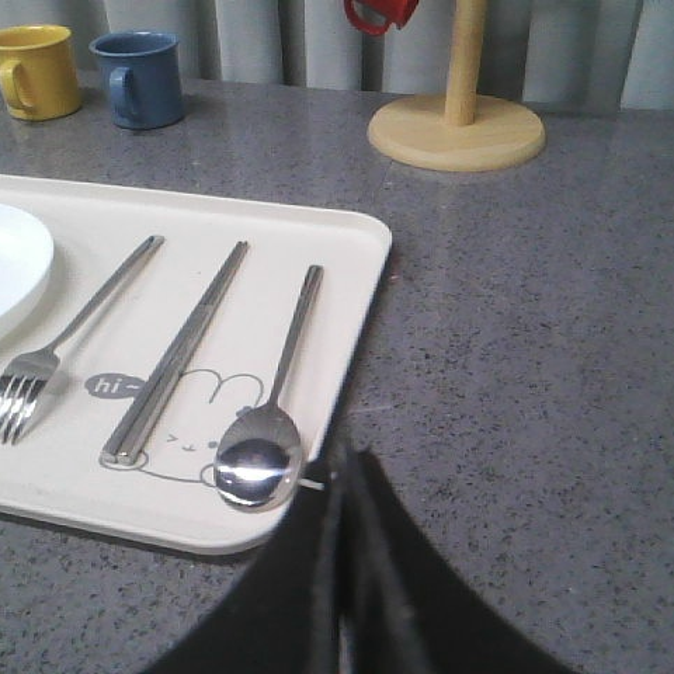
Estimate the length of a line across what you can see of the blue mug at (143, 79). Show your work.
Real size ≈ 6.5 cm
Edge pixels: (103, 83), (179, 76)
Size in pixels = √((179 - 103)² + (83 - 76)²) = 76 px
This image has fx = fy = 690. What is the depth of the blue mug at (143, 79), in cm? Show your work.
Distance from the camera = focal length × real size / size in pixels = 690 × 6.5 / 76 = 59.0 cm
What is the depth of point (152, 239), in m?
0.452
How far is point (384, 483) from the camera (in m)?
0.101
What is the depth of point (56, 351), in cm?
37.0
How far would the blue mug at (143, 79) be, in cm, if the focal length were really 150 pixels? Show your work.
Distance from the camera = focal length × real size / size in pixels = 150 × 6.5 / 76 = 12.8 cm
